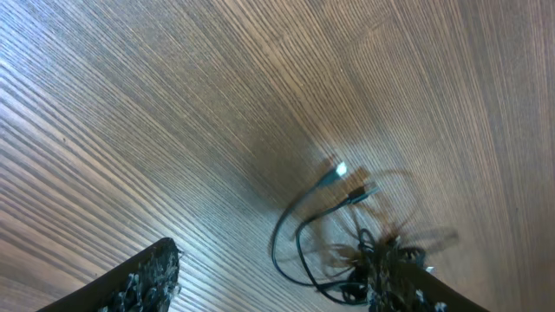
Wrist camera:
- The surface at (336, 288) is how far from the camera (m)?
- 0.346 meters
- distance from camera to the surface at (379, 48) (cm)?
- 21.7 centimeters
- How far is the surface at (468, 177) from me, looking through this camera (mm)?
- 311 millimeters
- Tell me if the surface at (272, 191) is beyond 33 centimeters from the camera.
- Nope
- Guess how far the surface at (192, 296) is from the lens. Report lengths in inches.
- 11.5 inches
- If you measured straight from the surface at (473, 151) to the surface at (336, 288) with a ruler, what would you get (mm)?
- 221 millimeters
